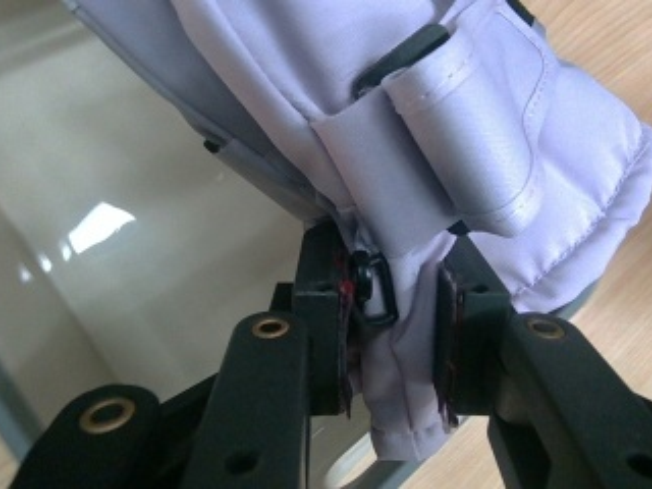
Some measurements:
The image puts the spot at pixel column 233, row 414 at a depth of 5.6 centimeters.
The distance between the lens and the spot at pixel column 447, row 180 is 7.4 centimeters.
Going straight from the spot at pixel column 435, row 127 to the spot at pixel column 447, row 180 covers 1.0 centimeters.
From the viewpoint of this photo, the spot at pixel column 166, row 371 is 20.1 centimeters away.
